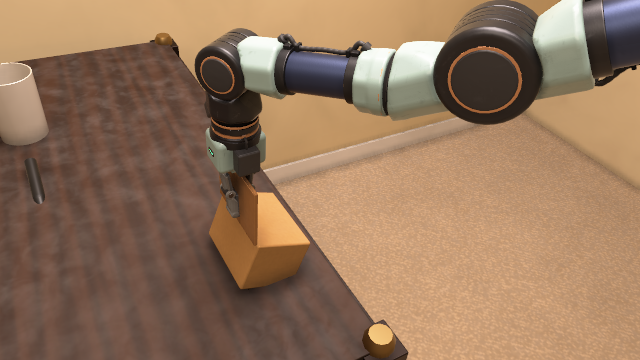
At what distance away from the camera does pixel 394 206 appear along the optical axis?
2.194 m

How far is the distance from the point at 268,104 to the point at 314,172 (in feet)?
1.517

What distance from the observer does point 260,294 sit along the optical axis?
80.8 centimetres

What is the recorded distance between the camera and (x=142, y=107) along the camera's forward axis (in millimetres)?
1204

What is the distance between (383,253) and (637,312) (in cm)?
92.7

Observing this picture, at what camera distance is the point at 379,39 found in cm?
207.5

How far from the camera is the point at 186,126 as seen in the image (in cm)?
115.6

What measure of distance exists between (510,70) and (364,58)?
0.153 m

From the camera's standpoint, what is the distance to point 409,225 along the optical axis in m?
2.109

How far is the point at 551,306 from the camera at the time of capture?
72.21 inches

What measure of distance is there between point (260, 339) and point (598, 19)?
58.2 cm

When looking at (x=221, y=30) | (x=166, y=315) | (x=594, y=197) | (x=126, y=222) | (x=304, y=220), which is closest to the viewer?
(x=166, y=315)

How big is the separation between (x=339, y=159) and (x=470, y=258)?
0.738 metres

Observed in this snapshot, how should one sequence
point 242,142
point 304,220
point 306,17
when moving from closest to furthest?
point 242,142 < point 306,17 < point 304,220

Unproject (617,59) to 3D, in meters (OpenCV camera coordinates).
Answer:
(0.250, -0.101, 0.430)

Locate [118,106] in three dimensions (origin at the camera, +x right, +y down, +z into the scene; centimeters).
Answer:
(-47.3, -17.2, 120.0)

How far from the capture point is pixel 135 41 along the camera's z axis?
159.1 cm

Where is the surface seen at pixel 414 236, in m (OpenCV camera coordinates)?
(0.381, 0.228, 2.061)

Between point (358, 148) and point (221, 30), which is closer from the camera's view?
point (221, 30)

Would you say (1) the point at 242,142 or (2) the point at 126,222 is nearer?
(1) the point at 242,142

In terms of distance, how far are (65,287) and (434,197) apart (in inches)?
67.88

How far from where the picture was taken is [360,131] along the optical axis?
2.339 meters

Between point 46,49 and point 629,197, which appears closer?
point 46,49
